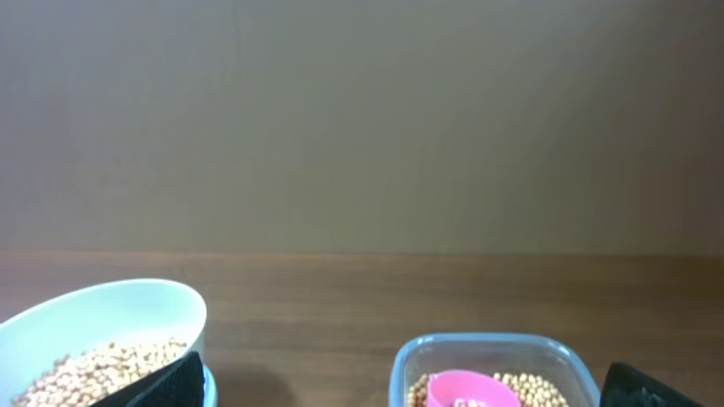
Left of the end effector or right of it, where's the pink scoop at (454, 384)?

right

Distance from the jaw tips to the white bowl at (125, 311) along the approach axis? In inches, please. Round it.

roughly 10 inches

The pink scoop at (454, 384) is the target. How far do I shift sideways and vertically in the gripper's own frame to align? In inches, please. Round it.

right: 2 inches; down: 8 inches

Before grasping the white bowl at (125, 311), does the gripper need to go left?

yes

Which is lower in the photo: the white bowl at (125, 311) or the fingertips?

the fingertips

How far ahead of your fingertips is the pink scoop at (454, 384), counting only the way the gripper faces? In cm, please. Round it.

roughly 20 centimeters

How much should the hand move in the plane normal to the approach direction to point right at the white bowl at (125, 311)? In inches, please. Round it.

left: 11 inches; down: 7 inches

